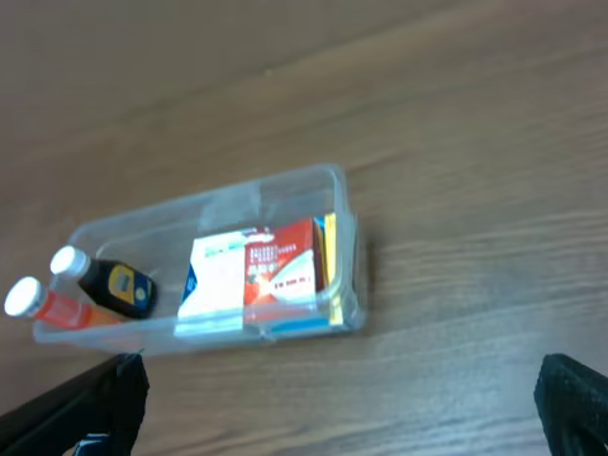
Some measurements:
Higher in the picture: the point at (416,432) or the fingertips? the fingertips
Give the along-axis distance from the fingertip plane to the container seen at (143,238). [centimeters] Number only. 34.2
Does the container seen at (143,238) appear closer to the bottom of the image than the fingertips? no
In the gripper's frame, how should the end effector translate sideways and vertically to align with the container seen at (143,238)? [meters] 0.219 left and 0.134 down
